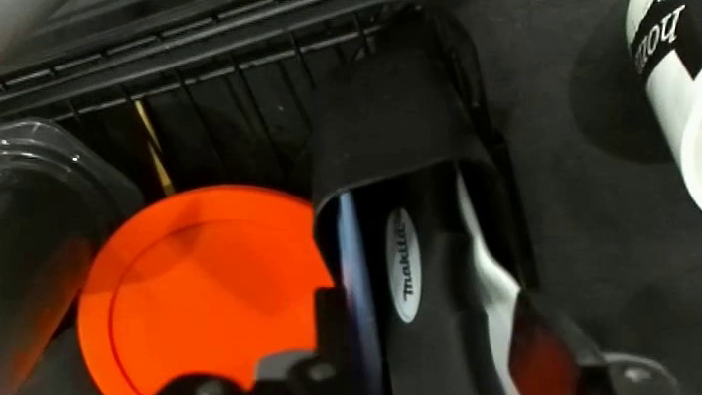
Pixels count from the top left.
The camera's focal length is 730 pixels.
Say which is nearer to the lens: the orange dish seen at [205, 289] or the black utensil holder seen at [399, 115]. black utensil holder
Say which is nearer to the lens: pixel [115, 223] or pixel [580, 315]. pixel [115, 223]
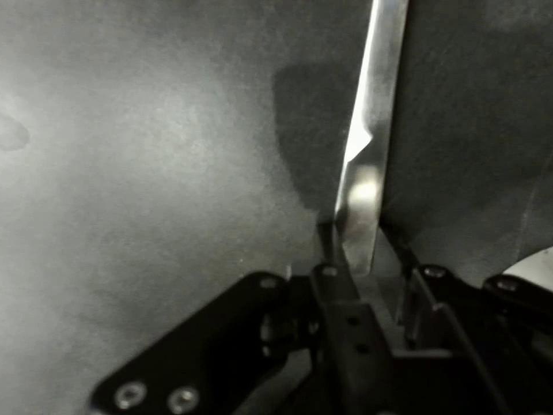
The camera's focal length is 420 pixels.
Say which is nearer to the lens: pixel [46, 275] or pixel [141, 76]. pixel [141, 76]
